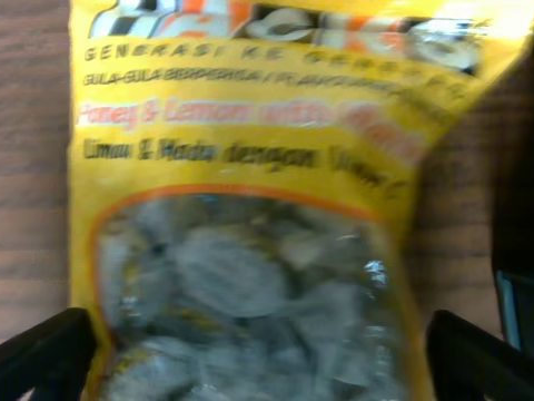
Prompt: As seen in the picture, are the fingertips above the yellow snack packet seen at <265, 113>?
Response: no

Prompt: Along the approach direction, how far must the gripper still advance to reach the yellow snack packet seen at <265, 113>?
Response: 1.1 cm

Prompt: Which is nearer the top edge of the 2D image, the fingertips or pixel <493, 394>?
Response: the fingertips

